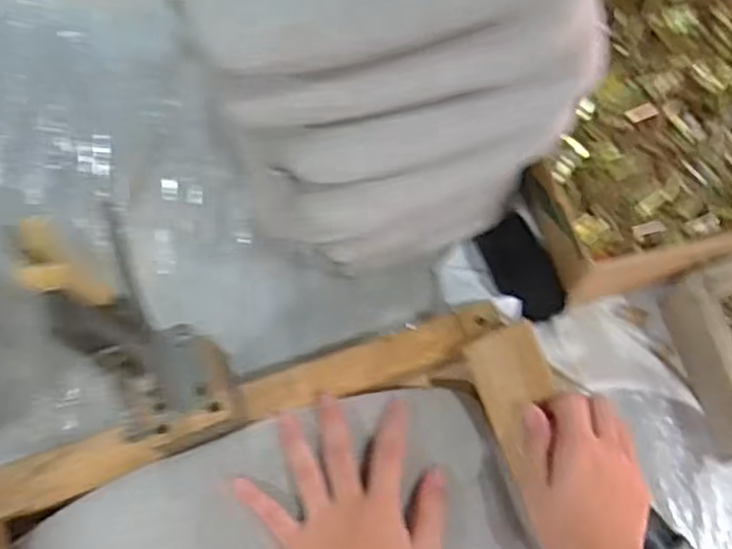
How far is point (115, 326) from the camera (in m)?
0.452
